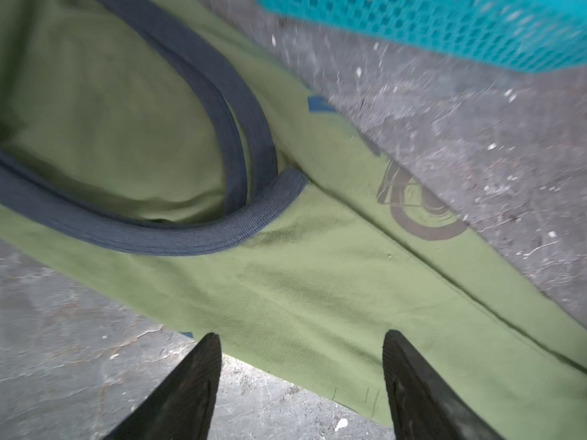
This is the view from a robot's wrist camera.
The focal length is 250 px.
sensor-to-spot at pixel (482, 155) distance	23 cm.
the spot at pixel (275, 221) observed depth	19 cm.
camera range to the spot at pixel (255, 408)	20 cm.
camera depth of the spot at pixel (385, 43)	20 cm.
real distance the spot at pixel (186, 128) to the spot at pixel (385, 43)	18 cm.
